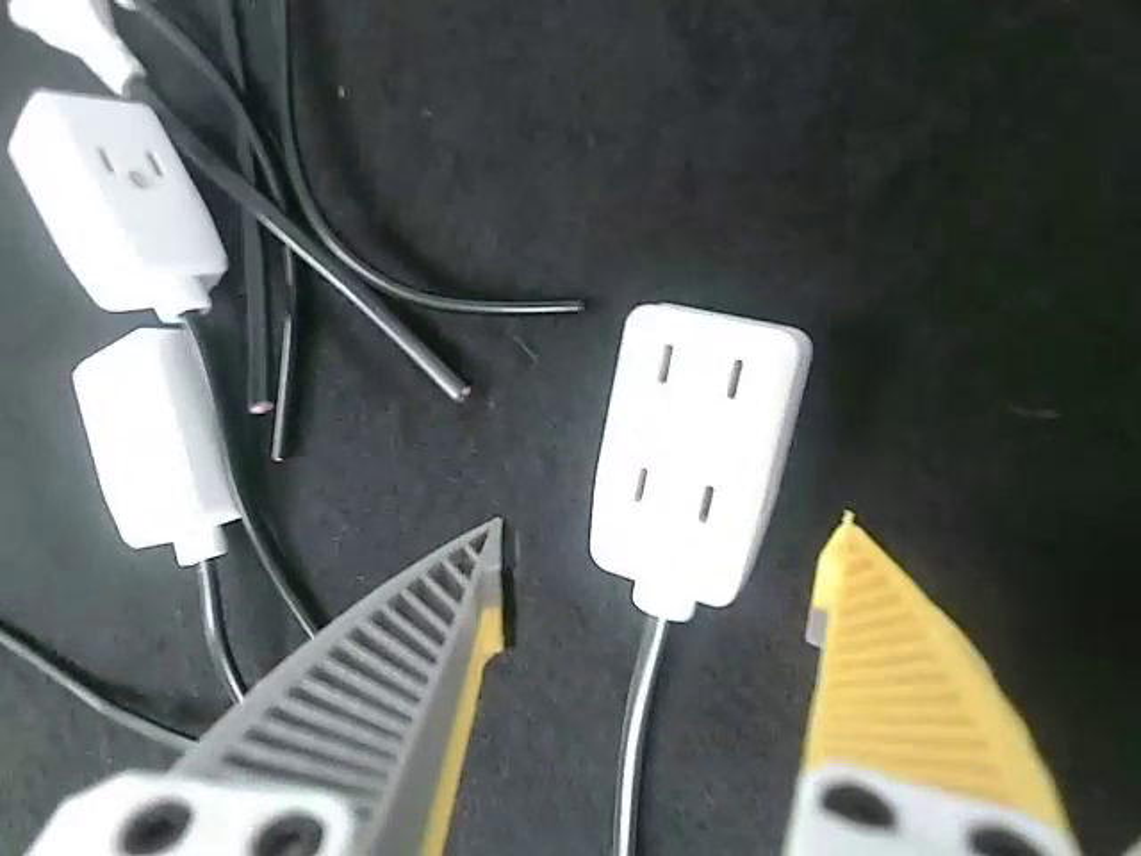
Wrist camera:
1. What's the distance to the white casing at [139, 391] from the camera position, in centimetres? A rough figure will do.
roughly 18 cm
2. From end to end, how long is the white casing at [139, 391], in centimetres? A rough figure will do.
roughly 5 cm
